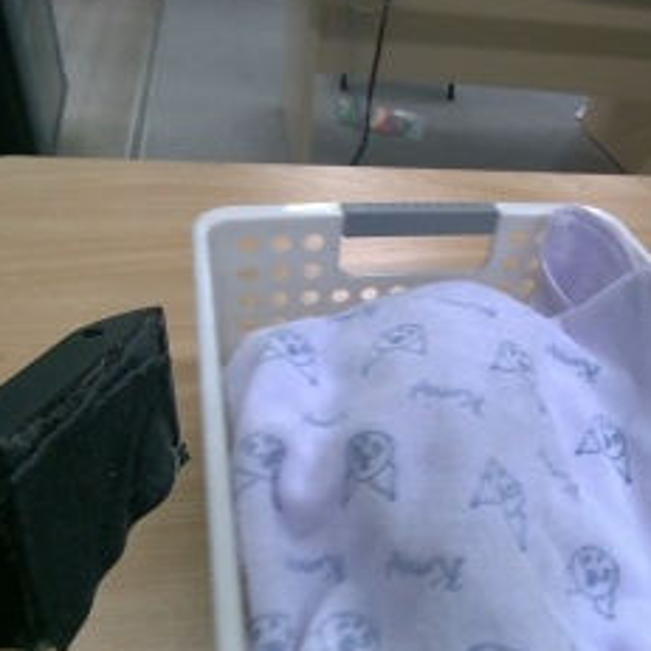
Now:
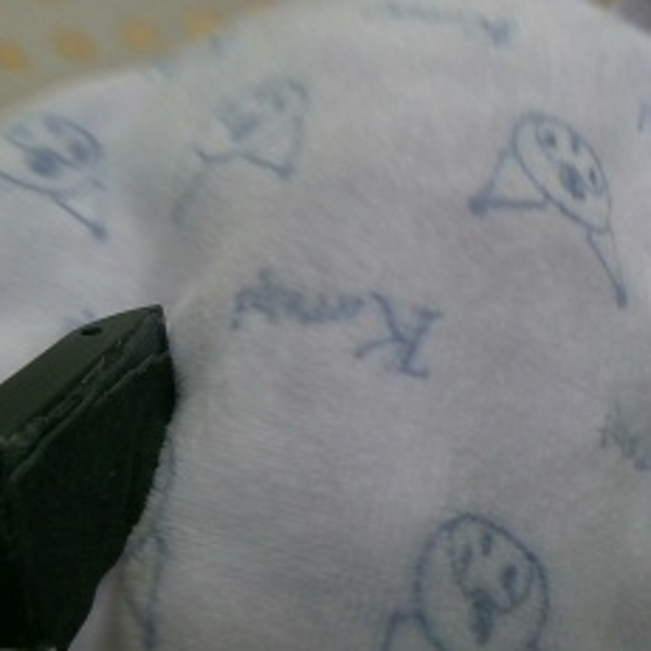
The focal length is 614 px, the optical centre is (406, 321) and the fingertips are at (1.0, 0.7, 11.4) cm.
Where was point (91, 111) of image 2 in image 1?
[307, 332]
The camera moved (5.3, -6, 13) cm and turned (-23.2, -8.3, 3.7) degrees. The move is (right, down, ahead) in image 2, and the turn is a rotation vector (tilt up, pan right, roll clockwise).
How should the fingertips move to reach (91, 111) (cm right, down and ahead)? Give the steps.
Match in image 1: (307, 332)
Lens distortion: small
Without the rotation = (307, 332) rotated by (23.2, 8.3, -3.7) degrees = (386, 76)
Parallax in x = 386 - 91 = 295 px
Pixels from centre = 386 - 406 = -20 px
Depth = (focal length * move right - pixels from centre * move ahead) / parallax = (614 * 5.3 - (-20) * 13) / 295 = (3254.2 - (-260)) / 295 = 3514.2 / 295 = 11.9 cm
Right of the camera = (x - centre x) * depth / focal length = (91 - 406) * 11.9 / 614 = -6.1 cm
Down from the camera = (y - centre y) * depth / focal length = (111 - 321) * 11.9 / 614 = -4.1 cm
Offset = (right, down, depth) - fingertips = (-6.1, -4.1, 11.9) - (1.0, 0.7, 11.4) = (-7.1, -4.8, 0.5) cm
Between the fingers? no
